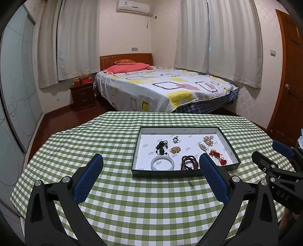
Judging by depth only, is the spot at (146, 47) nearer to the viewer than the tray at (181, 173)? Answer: No.
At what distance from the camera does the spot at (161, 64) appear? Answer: 101.3 inches.
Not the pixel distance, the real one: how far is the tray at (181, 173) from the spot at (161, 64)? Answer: 109.0 inches.
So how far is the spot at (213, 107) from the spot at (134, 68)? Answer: 64.2 inches.
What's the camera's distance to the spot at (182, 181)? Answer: 10.8 inches.
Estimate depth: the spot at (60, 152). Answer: 13.7 inches.
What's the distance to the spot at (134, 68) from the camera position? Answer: 81.0 inches.
